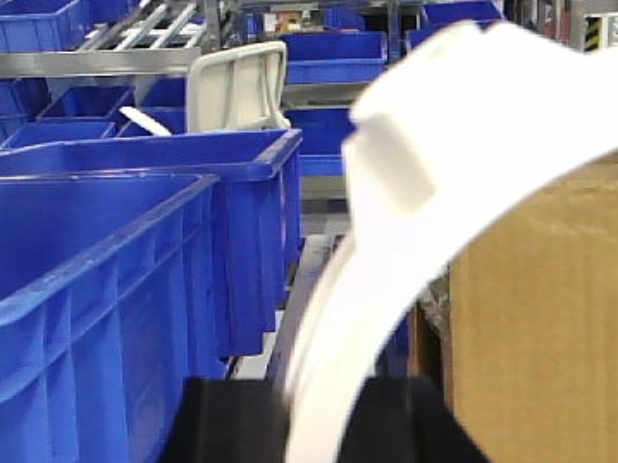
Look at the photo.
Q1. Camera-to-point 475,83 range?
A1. Roughly 10.3cm.

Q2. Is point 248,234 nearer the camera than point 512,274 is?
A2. No.

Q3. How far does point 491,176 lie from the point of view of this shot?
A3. Roughly 9.5cm.

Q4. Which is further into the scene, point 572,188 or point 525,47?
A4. Point 572,188.

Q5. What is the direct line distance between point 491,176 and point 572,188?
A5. Roughly 28.4cm.

